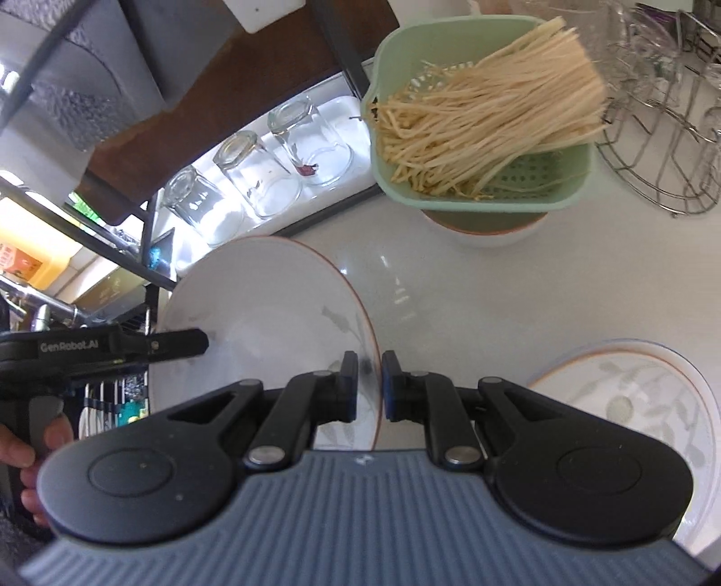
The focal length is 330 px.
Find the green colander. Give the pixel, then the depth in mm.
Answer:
(518, 176), 182 mm

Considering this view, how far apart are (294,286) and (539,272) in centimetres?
18.5

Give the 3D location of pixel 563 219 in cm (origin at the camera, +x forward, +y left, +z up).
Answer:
(24.3, -16.8, 4.8)

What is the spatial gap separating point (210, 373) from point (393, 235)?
189mm

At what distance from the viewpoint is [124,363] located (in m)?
0.144

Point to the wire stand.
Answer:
(667, 135)

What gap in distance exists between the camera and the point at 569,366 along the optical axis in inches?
6.45

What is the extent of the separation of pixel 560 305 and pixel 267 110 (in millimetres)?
313

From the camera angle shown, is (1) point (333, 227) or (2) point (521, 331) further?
(1) point (333, 227)

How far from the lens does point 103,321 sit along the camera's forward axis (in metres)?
0.423

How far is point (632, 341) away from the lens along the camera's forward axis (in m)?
0.162

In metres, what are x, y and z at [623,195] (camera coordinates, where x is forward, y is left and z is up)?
(0.229, -0.236, 0.073)

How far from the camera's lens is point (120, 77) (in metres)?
0.154

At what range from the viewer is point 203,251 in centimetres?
35.8

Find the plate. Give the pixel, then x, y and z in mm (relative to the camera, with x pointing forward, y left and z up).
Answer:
[266, 307], at (185, 57, -18)

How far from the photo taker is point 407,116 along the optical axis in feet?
0.647

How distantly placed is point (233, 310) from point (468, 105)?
18.6cm

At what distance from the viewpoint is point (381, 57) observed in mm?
192

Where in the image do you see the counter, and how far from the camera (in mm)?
(451,289), 256 mm

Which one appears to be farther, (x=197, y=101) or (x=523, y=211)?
(x=197, y=101)

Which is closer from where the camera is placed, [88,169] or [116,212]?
[88,169]
